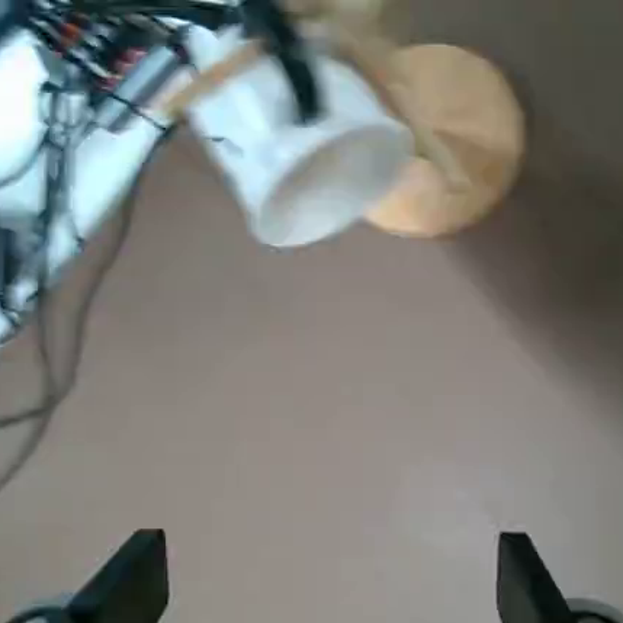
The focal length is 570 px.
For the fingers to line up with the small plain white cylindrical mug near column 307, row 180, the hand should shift 2.4 cm left.
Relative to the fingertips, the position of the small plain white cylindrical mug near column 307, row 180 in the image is higher.
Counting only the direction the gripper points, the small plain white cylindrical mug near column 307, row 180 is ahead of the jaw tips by 14.9 cm.
